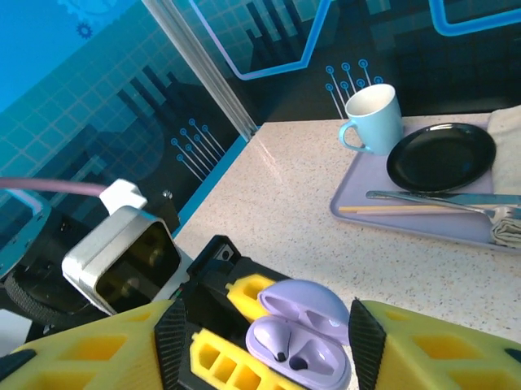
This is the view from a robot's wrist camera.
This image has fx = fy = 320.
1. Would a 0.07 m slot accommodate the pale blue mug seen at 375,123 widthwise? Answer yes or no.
No
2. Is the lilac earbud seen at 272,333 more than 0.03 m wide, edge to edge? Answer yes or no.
No
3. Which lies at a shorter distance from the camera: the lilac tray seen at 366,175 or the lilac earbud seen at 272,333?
The lilac earbud is nearer the lens.
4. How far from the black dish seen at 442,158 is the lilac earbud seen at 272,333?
Close to 0.464 m.
